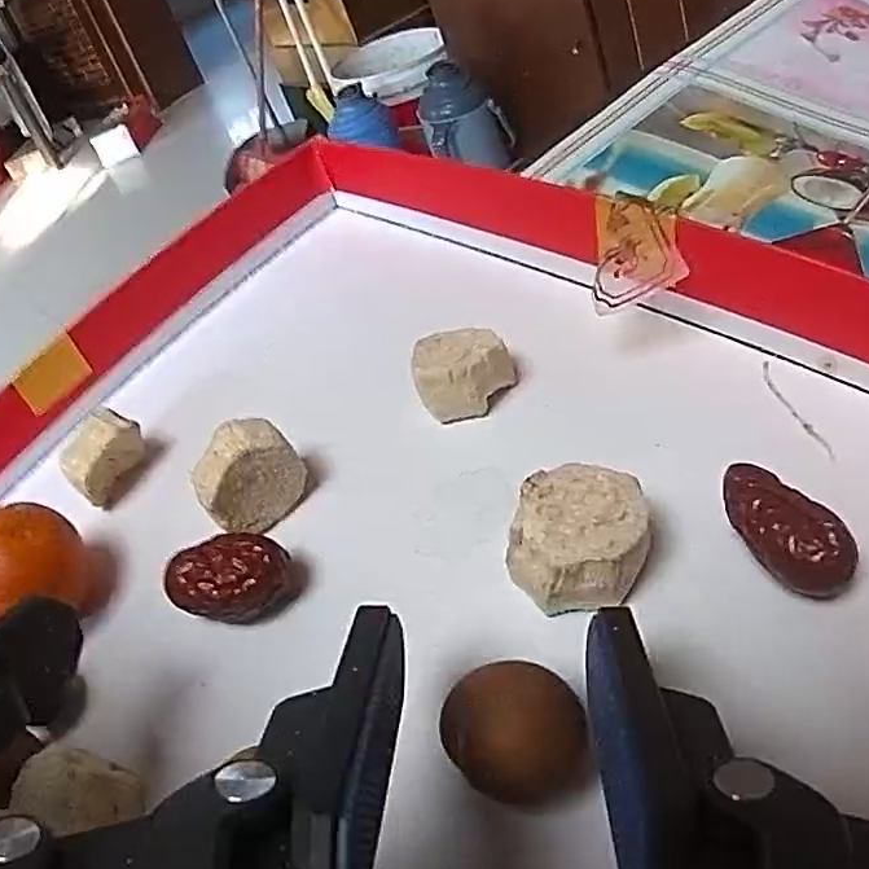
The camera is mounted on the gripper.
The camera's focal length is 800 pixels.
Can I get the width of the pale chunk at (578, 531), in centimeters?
about 2.6 centimeters
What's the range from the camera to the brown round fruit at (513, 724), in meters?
about 0.108 meters
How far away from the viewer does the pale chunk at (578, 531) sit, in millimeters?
about 142 millimeters
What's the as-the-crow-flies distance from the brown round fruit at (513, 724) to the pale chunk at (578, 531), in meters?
about 0.043 meters
